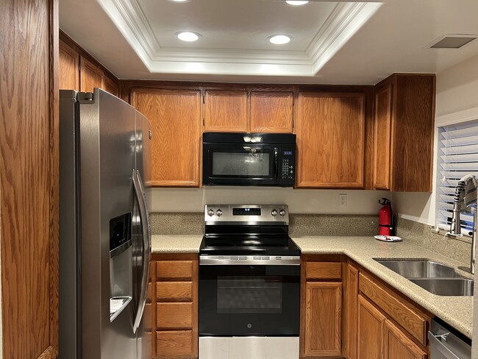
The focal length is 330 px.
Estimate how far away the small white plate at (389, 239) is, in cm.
279.3
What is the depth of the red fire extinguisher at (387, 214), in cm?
294.3
